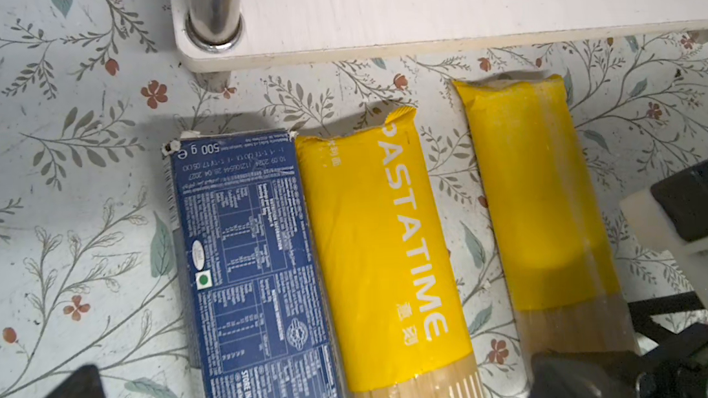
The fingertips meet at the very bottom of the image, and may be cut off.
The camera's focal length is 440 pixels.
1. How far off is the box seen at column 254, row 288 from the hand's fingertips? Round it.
around 14 centimeters
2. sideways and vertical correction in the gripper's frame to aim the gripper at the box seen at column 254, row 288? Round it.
left: 3 centimeters, down: 8 centimeters
